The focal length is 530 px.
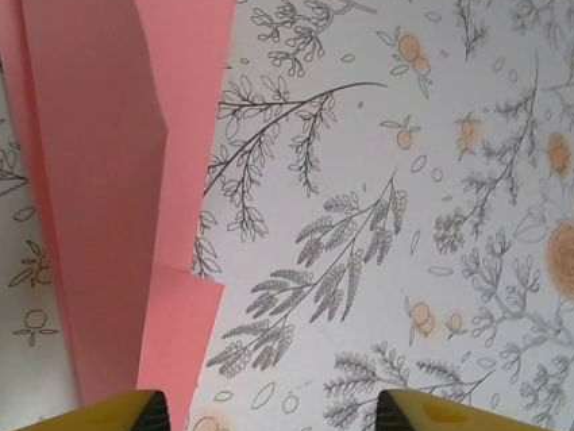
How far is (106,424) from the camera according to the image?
75 millimetres

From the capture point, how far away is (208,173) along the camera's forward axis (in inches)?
7.10

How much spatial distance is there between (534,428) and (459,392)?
16.3cm

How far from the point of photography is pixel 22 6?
150 mm

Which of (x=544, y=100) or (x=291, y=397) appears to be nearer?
(x=291, y=397)

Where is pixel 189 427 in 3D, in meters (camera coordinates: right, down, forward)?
(-0.031, 0.068, 0.166)

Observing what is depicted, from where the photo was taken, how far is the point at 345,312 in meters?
0.201

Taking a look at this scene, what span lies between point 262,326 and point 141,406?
0.342 feet

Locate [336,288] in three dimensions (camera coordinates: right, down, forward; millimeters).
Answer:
(19, 28, 201)

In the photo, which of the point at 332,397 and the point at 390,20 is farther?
the point at 390,20

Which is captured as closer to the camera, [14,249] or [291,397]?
[14,249]

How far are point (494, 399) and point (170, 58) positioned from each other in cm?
19.7

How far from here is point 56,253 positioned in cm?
15.2

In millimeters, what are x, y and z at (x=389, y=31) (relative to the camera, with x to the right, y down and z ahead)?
(44, -80, 231)

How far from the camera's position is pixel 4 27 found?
151 millimetres

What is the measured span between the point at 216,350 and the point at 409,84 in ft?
0.463

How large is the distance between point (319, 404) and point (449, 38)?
6.86 inches

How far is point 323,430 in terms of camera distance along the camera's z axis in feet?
0.625

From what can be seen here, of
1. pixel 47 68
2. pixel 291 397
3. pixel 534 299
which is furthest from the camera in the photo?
pixel 534 299

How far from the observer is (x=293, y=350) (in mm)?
188

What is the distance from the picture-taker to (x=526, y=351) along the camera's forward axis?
250mm

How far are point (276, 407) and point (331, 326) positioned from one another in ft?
0.118

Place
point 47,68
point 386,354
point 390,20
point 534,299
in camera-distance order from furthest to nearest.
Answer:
point 534,299, point 390,20, point 386,354, point 47,68
